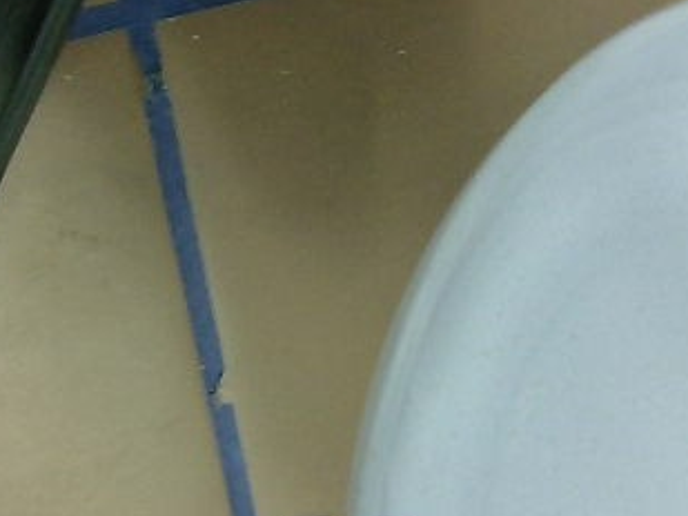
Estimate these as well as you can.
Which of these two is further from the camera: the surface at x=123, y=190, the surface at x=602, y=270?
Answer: The surface at x=123, y=190.
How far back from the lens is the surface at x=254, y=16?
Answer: Approx. 371 mm.
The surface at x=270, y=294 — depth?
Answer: Approx. 407 mm.
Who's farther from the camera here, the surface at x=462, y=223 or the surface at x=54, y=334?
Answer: The surface at x=54, y=334.
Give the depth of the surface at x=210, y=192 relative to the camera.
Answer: Approx. 385 mm.
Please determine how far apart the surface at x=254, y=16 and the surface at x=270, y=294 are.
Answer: Approx. 109 mm.
